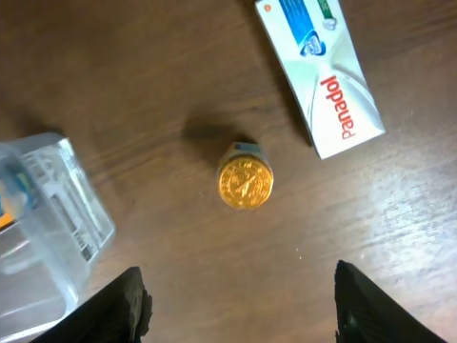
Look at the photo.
**Verify: width of the gold embossed lid at x=245, y=175 > 0.68 inches? (Y/N)**
Y

**Tell me which of the container at x=6, y=281 and the gold embossed lid at x=245, y=175 is more distant from the lens.**
container

